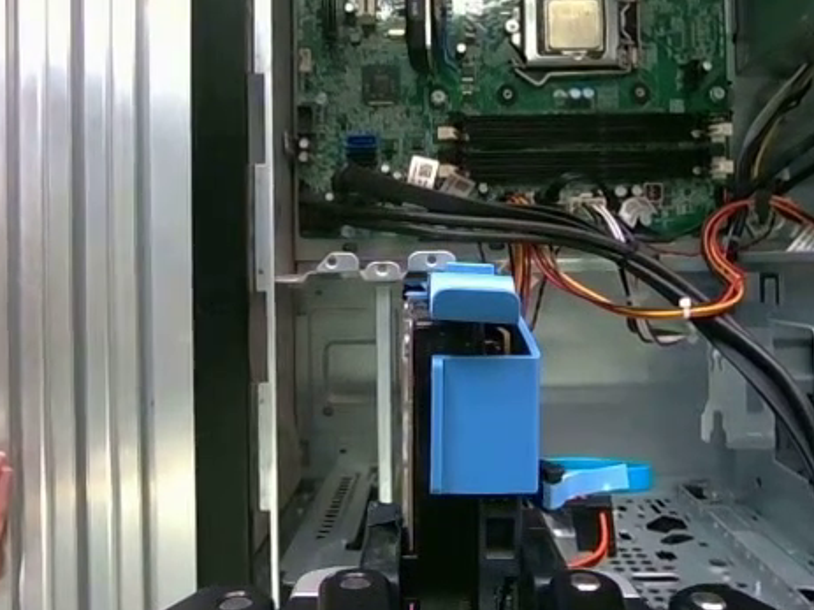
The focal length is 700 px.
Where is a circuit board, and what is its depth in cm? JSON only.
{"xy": [512, 7], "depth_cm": 39.1}
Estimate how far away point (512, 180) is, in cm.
38.4
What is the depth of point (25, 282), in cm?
41.2
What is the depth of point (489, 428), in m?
0.125
